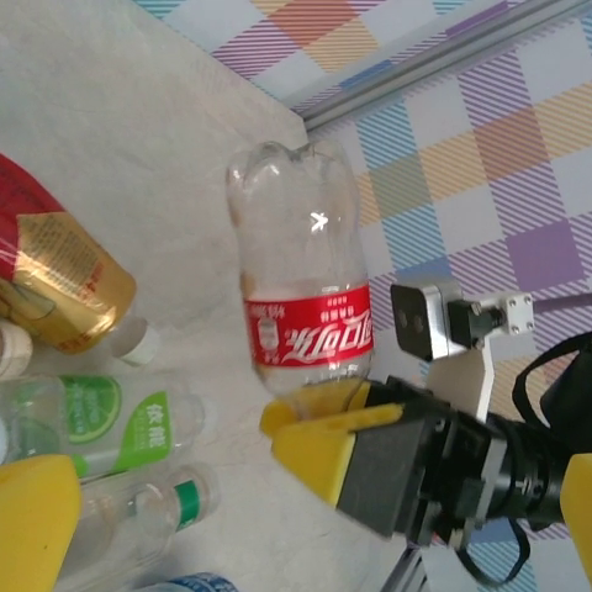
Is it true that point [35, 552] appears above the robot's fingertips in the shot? no
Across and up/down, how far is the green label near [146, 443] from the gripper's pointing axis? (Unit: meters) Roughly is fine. left by 0.10 and down by 0.13
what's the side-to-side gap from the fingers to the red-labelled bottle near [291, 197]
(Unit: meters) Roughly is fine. left by 0.01
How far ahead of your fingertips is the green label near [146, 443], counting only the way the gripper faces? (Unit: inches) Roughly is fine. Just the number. 6
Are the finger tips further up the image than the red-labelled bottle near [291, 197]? no
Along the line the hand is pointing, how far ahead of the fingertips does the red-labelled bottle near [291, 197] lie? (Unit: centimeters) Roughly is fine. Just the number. 14
